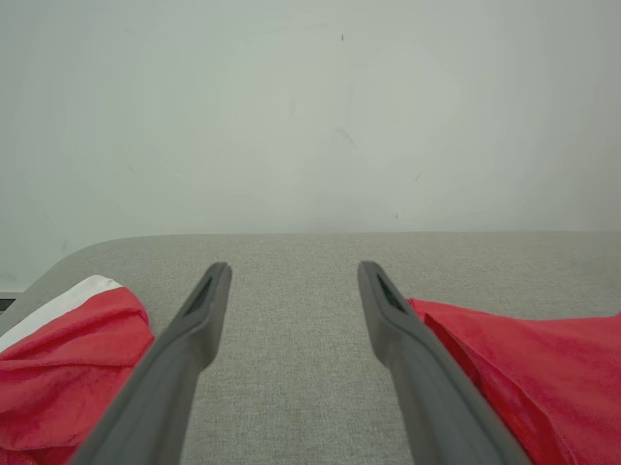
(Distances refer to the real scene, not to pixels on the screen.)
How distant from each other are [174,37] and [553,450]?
67.6 centimetres

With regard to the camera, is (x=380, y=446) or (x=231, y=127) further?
(x=231, y=127)

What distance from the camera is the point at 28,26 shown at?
0.494 m

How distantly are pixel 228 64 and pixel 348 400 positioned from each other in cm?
56.2

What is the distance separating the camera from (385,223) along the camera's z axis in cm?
73.5

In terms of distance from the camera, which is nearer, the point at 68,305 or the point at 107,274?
the point at 68,305

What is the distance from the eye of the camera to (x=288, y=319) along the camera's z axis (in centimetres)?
27.5

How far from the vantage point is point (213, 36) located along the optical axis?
0.535m

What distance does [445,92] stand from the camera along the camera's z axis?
2.017 feet

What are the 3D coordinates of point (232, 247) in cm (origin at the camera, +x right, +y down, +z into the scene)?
(-9.9, 2.0, 40.1)

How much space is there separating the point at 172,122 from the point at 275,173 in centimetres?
21.9

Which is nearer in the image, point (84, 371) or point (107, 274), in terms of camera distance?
point (84, 371)

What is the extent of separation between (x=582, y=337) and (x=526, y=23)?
0.606m

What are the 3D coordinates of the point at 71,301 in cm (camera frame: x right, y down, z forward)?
(-19.4, 5.6, 23.9)

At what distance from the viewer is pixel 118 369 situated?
0.658 feet

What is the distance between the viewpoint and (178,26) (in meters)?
0.523

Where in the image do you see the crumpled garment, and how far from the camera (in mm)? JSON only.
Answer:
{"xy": [48, 381], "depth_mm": 164}

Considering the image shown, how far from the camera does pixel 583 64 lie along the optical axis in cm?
61.3
